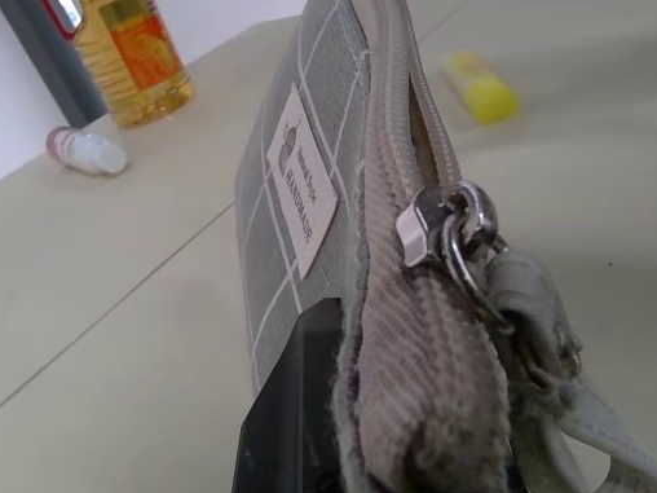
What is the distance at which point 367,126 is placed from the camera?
3.65 inches

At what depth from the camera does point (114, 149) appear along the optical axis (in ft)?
1.45

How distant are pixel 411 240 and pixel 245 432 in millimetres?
34

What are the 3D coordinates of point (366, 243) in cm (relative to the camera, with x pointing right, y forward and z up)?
(0.5, 7.5, 0.0)

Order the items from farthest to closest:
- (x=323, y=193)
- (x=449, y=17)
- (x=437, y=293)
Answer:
(x=449, y=17), (x=323, y=193), (x=437, y=293)

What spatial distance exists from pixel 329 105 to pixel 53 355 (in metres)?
0.21

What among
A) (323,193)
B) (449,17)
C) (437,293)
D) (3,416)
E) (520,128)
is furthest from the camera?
(449,17)

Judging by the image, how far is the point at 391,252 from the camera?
6.9cm

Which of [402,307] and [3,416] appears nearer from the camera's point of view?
[402,307]

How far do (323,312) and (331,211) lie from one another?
1.63 inches

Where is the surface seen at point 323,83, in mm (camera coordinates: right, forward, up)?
(-1, 135, 42)

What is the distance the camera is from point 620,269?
18.9 centimetres

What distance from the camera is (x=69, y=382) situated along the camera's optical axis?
235 millimetres

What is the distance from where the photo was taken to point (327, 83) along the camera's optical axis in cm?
13.3

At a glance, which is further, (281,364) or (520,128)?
(520,128)

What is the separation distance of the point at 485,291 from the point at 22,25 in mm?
932

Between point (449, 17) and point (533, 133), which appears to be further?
point (449, 17)

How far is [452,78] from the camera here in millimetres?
366

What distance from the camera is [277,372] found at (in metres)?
0.07

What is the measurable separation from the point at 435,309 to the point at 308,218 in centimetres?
7.0

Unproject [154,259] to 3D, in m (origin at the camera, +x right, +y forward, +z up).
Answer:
(-0.106, 0.308, -0.008)

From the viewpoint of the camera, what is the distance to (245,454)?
0.212ft

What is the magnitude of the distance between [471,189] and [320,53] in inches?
3.46
